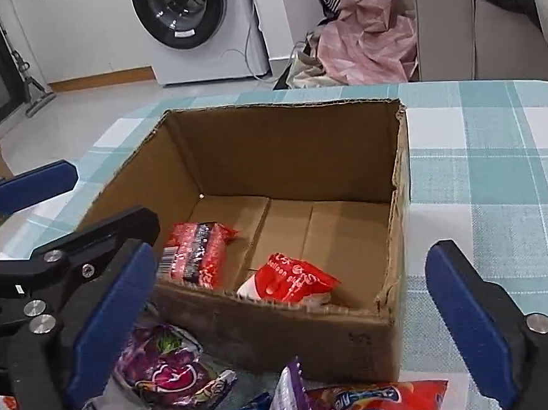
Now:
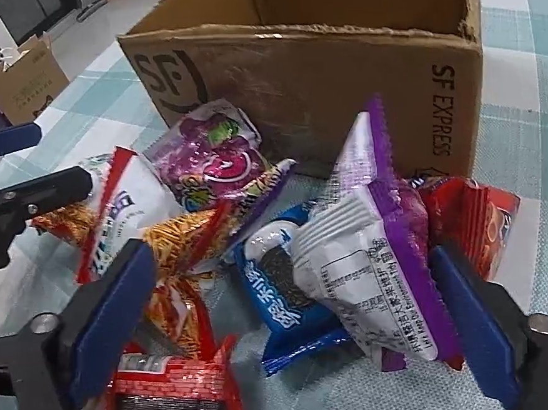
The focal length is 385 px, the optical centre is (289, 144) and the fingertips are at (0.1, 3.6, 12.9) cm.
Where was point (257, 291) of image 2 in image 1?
out of view
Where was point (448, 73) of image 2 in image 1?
[364, 338]
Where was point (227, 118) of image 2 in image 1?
[171, 333]
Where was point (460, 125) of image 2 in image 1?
[380, 359]
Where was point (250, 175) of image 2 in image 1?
[197, 384]
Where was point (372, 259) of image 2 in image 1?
out of view
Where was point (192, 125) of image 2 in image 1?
[140, 332]
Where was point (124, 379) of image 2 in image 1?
out of view
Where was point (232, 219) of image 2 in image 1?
out of view
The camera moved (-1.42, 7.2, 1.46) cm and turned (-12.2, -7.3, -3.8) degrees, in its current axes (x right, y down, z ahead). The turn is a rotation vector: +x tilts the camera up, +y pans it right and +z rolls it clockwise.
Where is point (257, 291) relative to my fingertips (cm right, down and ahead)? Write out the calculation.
Same point in image 1: out of view, so can't triangulate
Depth ≈ 15.4 cm
Right of the camera ≈ -1.4 cm
Down from the camera ≈ 6.2 cm
From the fingertips = (right, down, depth) - fingertips = (-1.4, 6.2, 15.4) - (0.1, 3.6, 12.9) = (-1.5, 2.6, 2.5) cm
Would closing now pinch that exact spot? no
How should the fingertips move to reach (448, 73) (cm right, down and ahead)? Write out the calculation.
Same point in image 1: (364, 338)
Lens distortion: too large to triangulate
Depth ≈ 13.0 cm
Right of the camera ≈ 5.8 cm
Down from the camera ≈ -2.6 cm
From the fingertips = (right, down, depth) - fingertips = (5.8, -2.6, 13.0) - (0.1, 3.6, 12.9) = (5.7, -6.2, 0.1) cm
Would closing now pinch that exact spot? no
